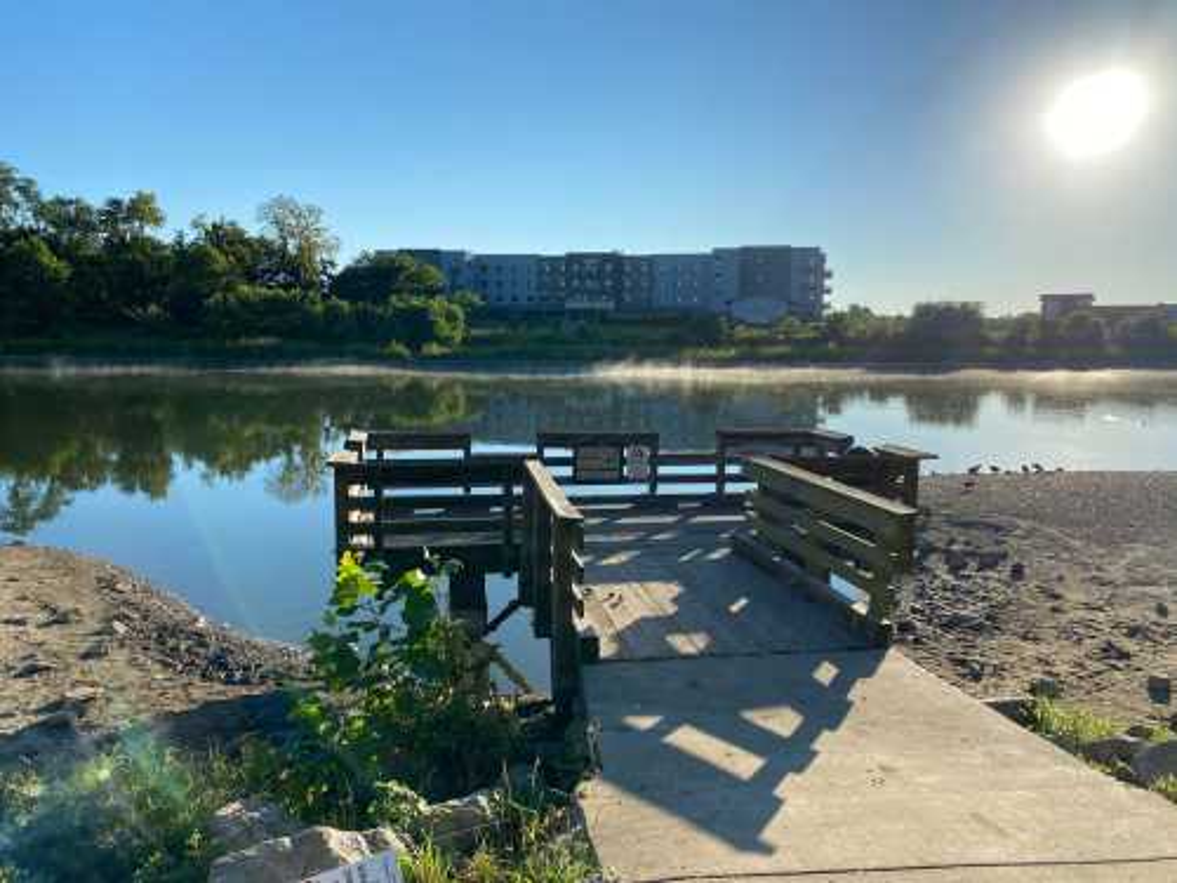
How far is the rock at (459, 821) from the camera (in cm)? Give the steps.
Endpoints: (423, 820), (494, 820)
Real size ≈ 31.1 cm
Size in pixels = 494 − 423 = 71 px
Focal length ≈ 880 px
Distance from the camera = focal length × real size / size in pixels = 880 × 31.1 / 71 = 385.5 cm
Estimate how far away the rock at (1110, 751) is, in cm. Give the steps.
Endpoints: (1084, 749), (1144, 747)
Real size ≈ 34.7 cm
Size in pixels = √((1144 − 1084)² + (749 − 747)²) = 60 px
Distance from the camera = focal length × real size / size in pixels = 880 × 34.7 / 60 = 508.9 cm
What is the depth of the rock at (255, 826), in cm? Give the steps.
Endpoints: (214, 846), (296, 820)
Real size ≈ 36.6 cm
Size in pixels = √((296 − 214)² + (846 − 820)²) = 86 px
Distance from the camera = focal length × real size / size in pixels = 880 × 36.6 / 86 = 374.5 cm
